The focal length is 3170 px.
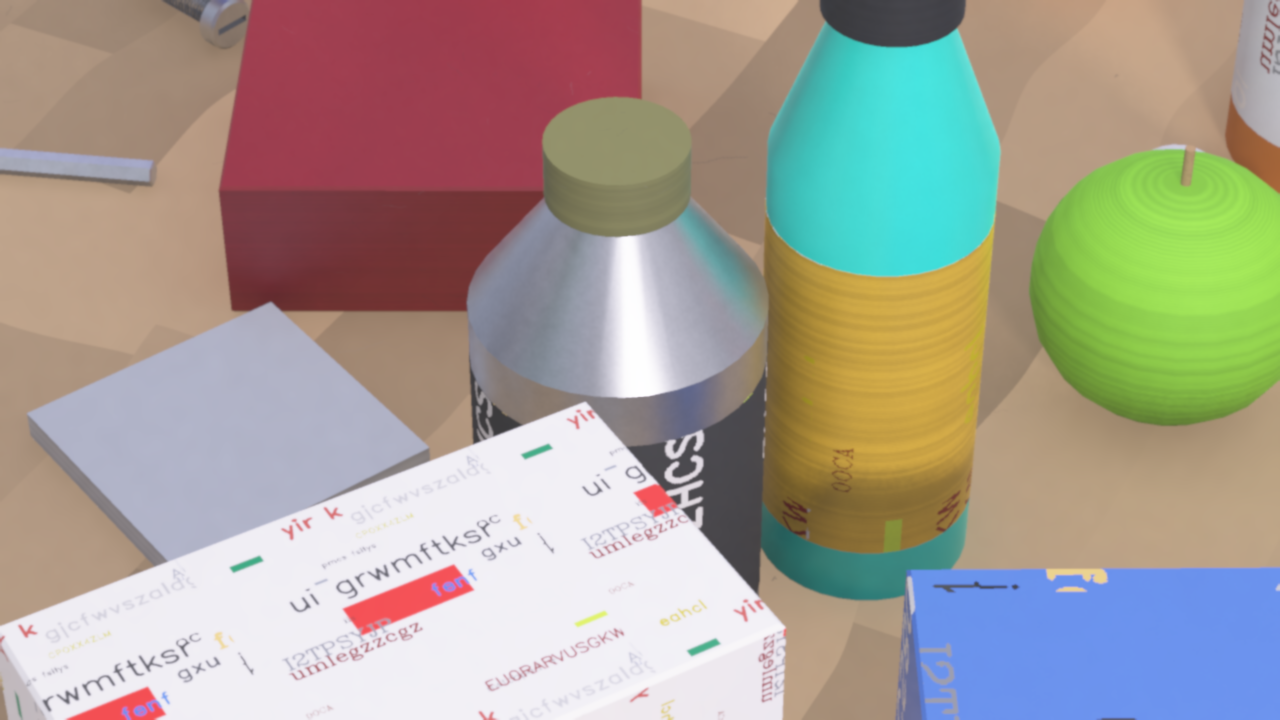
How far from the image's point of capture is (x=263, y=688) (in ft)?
1.601

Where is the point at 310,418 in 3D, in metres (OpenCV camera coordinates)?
(-0.079, 0.014, 0.765)

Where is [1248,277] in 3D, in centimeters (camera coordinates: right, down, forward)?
(14.1, -1.9, 73.5)

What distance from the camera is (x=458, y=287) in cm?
80.2

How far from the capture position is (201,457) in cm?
75.5

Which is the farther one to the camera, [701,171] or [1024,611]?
[701,171]

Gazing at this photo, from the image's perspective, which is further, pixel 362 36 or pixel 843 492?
pixel 362 36

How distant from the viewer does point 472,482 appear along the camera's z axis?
524 mm

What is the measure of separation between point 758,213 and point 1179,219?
139mm

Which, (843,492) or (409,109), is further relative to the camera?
(409,109)

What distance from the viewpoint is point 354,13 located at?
0.841 m

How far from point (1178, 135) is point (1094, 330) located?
0.465 feet

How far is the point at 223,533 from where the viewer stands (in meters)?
0.734

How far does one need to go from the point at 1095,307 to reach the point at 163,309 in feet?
0.780

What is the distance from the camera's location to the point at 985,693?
0.619 m

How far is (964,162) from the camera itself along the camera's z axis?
0.659m

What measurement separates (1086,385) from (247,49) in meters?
0.238

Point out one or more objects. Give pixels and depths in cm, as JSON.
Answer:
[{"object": "box", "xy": [400, 140], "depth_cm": 79.7}]
